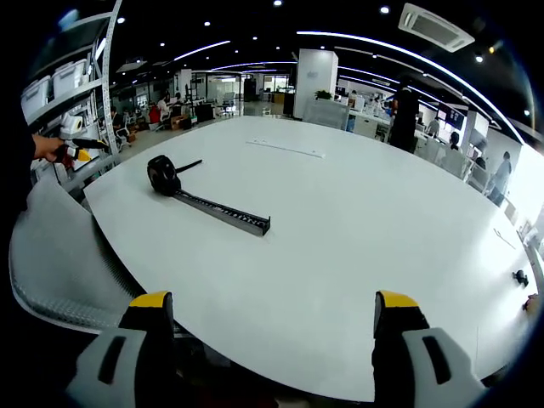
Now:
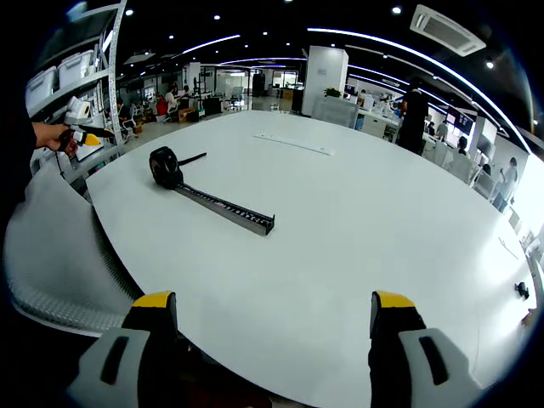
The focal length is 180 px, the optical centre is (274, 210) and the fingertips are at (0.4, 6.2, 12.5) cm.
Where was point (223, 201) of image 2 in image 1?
[220, 205]
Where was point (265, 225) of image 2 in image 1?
[261, 226]
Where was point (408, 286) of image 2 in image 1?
[404, 282]
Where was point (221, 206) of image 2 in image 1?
[219, 211]
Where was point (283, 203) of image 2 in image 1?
[278, 206]
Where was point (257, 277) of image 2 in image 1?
[257, 276]
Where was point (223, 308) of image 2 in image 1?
[225, 307]
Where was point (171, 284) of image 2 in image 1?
[173, 286]
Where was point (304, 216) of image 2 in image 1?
[299, 217]
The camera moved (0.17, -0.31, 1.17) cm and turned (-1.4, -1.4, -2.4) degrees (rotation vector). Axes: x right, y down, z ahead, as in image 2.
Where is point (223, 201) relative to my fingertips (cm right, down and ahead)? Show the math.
Same point in image 1: (220, 205)
Lens distortion: small
Without the rotation = (220, 205) rotated by (1.4, 1.4, 2.4) degrees = (225, 198)
Shift in y = 198 - 201 = -3 px, too small to triangulate
Estimated depth: about 31.1 cm
Right of the camera: about -9.2 cm
Down from the camera: about -1.6 cm
From the fingertips = (right, down, depth) - fingertips = (-9.2, -1.6, 31.1) - (0.4, 6.2, 12.5) = (-9.6, -7.8, 18.6) cm
Between the fingers? no
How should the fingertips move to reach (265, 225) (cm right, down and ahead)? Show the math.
Same point in image 1: (261, 226)
Lens distortion: small
Without the rotation = (261, 226) rotated by (1.4, 1.4, 2.4) degrees = (265, 221)
Shift in y = 221 - 225 = -4 px, too small to triangulate
Estimated depth: about 26.7 cm
Right of the camera = (x - centre x) * depth / focal length = (265 - 274) * 26.7 / 180 = -1.3 cm
Down from the camera = (y - centre y) * depth / focal length = (225 - 210) * 26.7 / 180 = 2.2 cm
From the fingertips = (right, down, depth) - fingertips = (-1.3, 2.2, 26.7) - (0.4, 6.2, 12.5) = (-1.7, -4.0, 14.2) cm
Between the fingers? no
